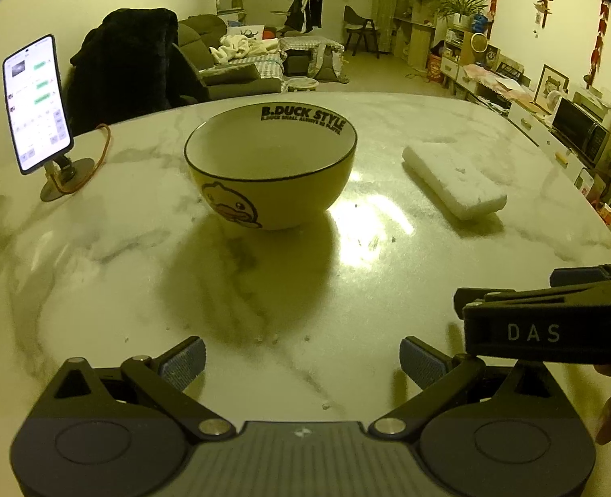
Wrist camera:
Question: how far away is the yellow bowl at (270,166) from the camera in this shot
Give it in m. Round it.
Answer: Roughly 0.24 m

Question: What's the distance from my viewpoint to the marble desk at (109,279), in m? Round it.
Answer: Roughly 0.19 m

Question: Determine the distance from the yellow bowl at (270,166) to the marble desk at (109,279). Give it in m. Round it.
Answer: Roughly 0.16 m

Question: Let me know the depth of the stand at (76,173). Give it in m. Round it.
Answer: Roughly 0.30 m

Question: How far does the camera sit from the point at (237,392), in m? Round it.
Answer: Roughly 0.14 m

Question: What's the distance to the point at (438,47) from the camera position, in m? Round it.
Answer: Roughly 2.82 m

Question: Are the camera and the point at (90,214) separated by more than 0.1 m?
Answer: Yep

